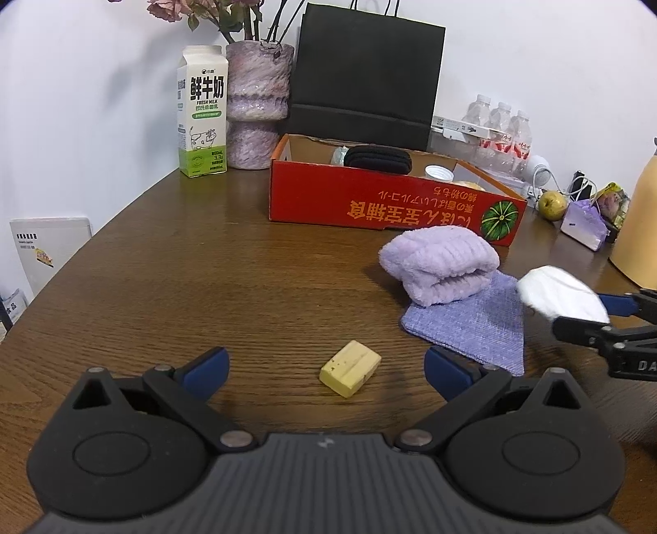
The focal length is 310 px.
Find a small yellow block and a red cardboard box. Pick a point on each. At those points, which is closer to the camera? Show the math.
Small yellow block: at (354, 364), depth ≈ 16.6 cm
Red cardboard box: at (315, 192), depth ≈ 31.8 cm
Depths: 16.6 < 31.8
Answer: small yellow block
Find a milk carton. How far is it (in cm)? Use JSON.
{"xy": [204, 67], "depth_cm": 37.6}
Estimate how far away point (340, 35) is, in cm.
40.6
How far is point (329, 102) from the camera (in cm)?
47.2
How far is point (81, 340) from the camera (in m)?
0.158
